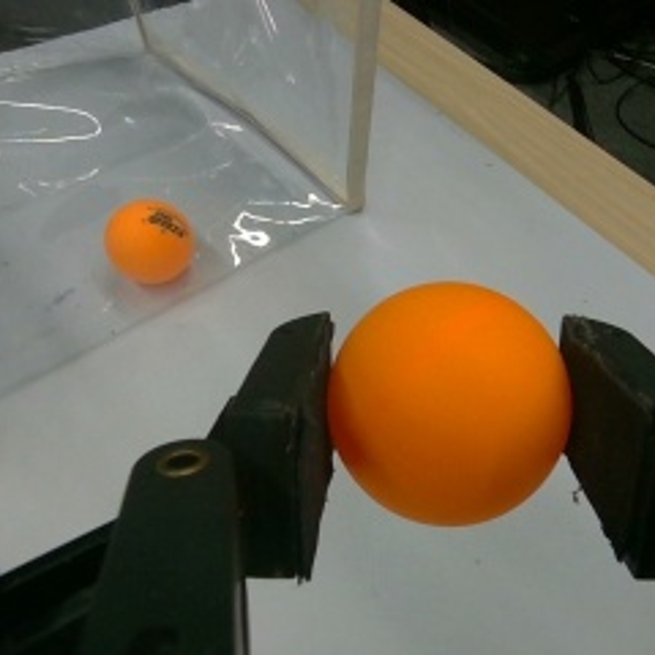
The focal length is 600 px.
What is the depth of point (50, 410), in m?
0.254
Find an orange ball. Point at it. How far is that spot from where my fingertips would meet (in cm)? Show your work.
Where the fingertips would meet: at (444, 361), depth ≈ 11.2 cm
Orange ball: at (151, 244), depth ≈ 27.0 cm
Ahead = object depth − fingertip depth = 27.0 − 11.2 = 15.8 cm
Right of the fingertips ≈ -12.1 cm
Down from the fingertips ≈ -4.4 cm
Distance = √(ahead² + right² + down²) = √(15.8² + (-12.1)² + (-4.4)²) = 20.4 cm
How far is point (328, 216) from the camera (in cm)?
33.7
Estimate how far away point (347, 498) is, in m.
0.250
